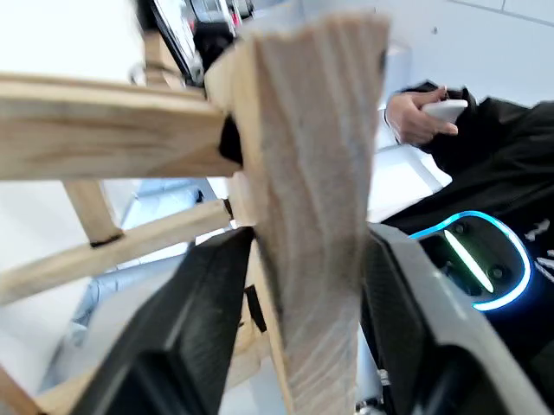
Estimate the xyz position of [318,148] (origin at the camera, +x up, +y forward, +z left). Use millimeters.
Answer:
(20, 70, -8)

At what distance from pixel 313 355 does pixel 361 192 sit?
0.072 m

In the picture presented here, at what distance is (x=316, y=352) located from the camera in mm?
108

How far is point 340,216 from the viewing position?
0.260 ft

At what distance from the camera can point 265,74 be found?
61 mm

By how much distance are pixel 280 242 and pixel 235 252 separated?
0.046 ft

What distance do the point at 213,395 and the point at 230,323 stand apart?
1.7cm

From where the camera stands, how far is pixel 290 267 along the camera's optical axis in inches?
3.37

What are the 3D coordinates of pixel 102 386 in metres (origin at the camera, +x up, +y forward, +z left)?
(-0.030, 0.047, 0.034)

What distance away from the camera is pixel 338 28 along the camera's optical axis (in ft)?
0.199

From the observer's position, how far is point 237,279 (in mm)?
79

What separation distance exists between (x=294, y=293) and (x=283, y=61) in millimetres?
70

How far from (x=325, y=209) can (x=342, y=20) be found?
0.046 metres

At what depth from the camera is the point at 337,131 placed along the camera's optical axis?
0.229 ft

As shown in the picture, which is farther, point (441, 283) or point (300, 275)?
point (300, 275)

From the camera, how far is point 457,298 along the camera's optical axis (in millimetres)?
59

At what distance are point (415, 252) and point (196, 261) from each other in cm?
5.7

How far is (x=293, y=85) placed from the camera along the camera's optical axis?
6.3 centimetres

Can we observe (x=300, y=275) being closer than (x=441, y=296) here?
No

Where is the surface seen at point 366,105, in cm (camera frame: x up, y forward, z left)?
(3.0, 6.9, -2.0)
